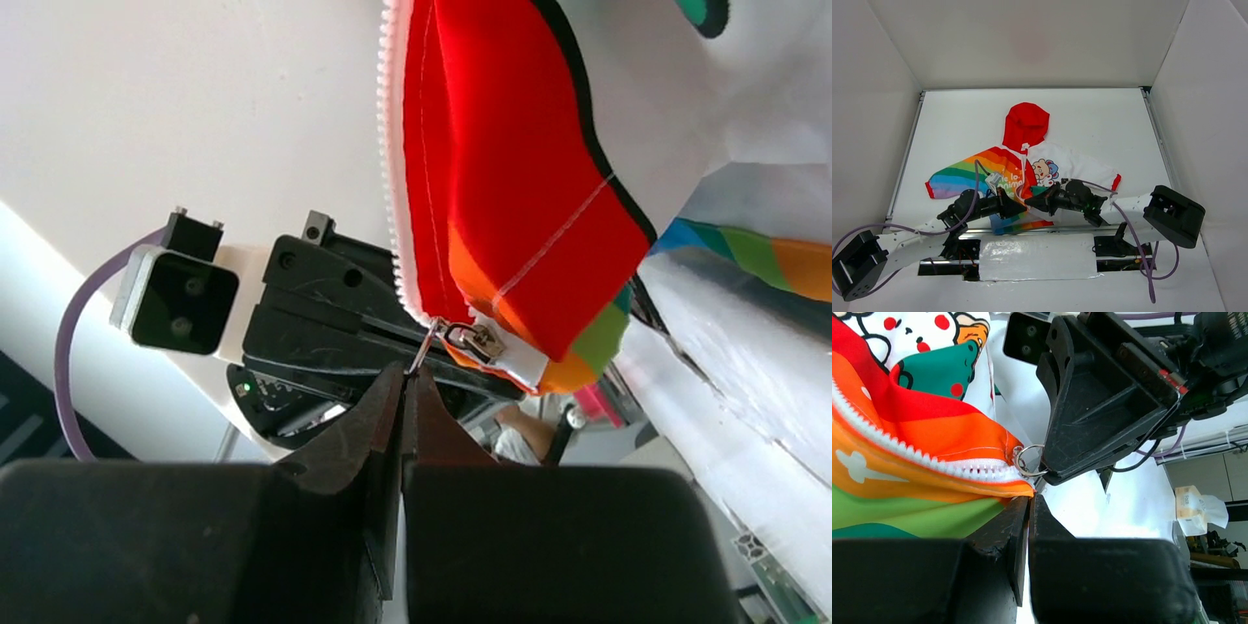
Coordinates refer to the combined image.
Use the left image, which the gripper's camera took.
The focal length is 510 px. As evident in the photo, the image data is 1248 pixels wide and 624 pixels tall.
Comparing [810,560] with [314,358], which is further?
[810,560]

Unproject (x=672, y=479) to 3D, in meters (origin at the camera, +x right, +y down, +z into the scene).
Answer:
(0.016, 0.011, 0.034)

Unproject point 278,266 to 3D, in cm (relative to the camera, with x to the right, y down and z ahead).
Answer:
(-6.3, -1.7, 21.5)

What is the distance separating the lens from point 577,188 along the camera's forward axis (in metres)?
0.122

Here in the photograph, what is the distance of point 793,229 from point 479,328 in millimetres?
104

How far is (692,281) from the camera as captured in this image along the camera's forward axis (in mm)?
250

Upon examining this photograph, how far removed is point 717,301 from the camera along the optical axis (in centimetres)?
23.7

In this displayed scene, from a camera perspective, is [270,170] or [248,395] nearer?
[248,395]

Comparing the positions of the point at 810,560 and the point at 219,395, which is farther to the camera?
the point at 219,395

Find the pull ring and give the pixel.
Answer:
(424, 349)

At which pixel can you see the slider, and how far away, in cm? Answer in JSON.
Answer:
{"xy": [474, 340], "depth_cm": 14.3}

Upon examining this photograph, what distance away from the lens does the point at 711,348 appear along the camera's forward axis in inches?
11.33

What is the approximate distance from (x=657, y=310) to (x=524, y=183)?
264mm

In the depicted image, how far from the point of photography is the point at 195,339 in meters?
0.230

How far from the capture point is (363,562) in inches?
2.55

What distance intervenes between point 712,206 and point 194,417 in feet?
7.973

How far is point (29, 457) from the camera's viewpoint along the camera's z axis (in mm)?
2180

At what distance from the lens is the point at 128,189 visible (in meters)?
0.643

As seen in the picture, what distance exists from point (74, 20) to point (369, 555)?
0.729 m
